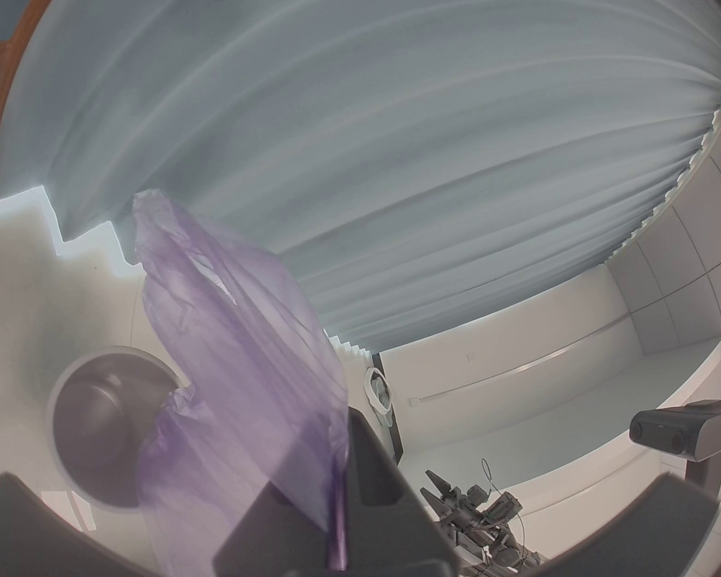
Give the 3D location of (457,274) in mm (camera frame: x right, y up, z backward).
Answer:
(449, 62, -1081)

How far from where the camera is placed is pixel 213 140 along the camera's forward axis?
0.312 meters

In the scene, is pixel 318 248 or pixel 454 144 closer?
pixel 454 144

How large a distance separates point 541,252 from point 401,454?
201.2cm

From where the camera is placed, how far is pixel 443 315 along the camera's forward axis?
63.81 inches

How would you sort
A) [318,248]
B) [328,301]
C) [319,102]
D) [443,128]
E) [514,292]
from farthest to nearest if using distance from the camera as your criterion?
[514,292] → [328,301] → [318,248] → [443,128] → [319,102]

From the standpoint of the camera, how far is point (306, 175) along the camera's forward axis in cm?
47.0

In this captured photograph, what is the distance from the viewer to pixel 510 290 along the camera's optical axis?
1560mm

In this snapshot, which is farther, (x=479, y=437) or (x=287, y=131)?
(x=479, y=437)

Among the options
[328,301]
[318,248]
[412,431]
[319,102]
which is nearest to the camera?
[319,102]

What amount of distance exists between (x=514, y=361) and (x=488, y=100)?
7.192ft

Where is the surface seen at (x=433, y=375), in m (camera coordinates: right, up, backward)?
(0.690, -0.802, -2.126)

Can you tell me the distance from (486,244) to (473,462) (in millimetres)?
1627

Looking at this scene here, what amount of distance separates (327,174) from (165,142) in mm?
322

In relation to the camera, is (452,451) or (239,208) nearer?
(239,208)

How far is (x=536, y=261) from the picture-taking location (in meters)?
1.210

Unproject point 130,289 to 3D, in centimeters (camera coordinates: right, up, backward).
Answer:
(-59.3, -0.4, -45.2)

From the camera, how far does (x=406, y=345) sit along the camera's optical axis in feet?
7.373

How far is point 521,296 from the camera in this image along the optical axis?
1.799 meters

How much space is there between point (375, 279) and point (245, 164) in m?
0.646

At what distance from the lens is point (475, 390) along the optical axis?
6.527 ft

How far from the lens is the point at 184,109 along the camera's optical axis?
0.813 feet

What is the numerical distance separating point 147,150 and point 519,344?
259.0 cm
